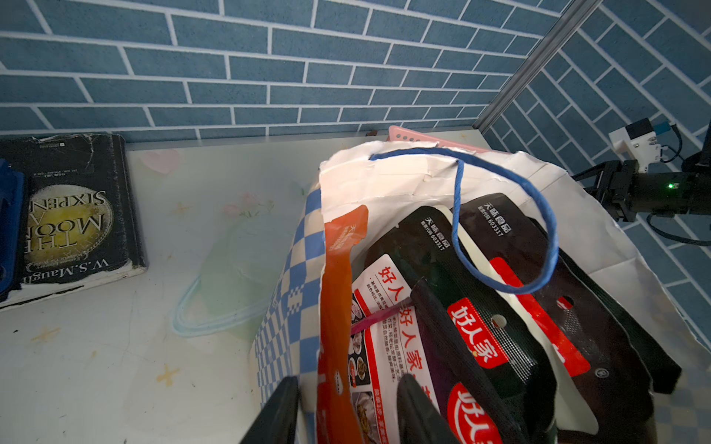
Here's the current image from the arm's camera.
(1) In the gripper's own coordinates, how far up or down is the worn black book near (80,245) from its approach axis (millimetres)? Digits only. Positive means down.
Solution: 56
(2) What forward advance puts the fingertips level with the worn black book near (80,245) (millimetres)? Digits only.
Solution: 204
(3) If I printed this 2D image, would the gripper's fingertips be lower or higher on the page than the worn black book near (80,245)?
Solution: Lower
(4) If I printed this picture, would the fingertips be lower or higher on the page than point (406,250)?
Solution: Lower
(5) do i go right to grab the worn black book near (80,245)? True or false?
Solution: False
